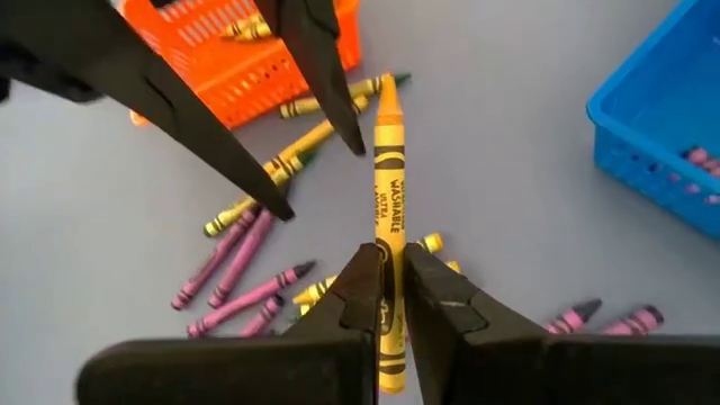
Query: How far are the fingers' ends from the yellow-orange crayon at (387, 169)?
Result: Close to 3 centimetres.
